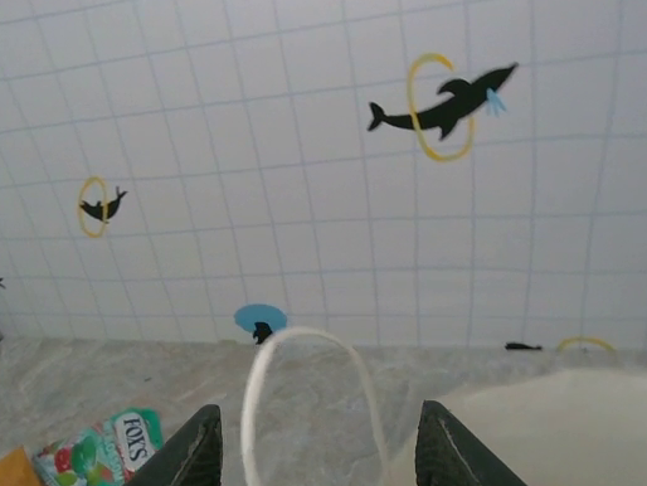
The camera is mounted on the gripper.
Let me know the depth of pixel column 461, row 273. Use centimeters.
68.0 cm.

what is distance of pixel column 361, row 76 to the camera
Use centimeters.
59.7 cm.

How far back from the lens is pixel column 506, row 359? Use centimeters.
66.5 cm.

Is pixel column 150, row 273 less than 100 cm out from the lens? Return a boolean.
True

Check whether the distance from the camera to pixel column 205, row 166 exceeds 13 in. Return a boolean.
True

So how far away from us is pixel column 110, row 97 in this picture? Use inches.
26.7 in.

